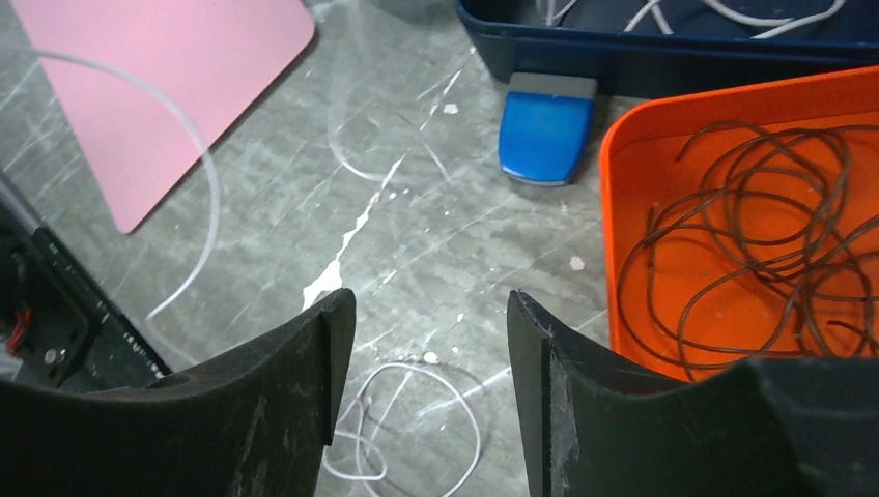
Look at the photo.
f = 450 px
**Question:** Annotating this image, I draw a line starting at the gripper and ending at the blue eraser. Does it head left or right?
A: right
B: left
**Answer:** A

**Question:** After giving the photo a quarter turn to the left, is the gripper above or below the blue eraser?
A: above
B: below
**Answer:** B

